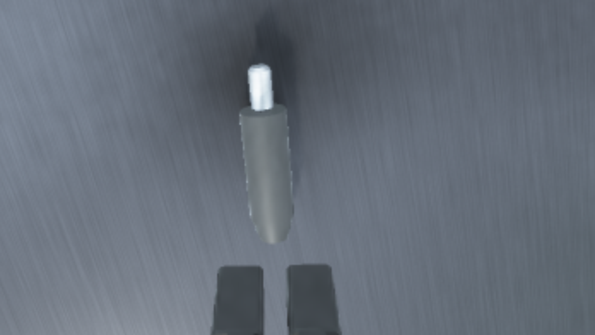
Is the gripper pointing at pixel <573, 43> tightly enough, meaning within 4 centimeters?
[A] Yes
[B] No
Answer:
[B] No
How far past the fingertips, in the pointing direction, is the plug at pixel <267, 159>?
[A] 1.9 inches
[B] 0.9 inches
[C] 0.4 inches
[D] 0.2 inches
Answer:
[A] 1.9 inches
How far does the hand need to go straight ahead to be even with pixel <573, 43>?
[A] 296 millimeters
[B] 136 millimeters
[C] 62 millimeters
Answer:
[C] 62 millimeters
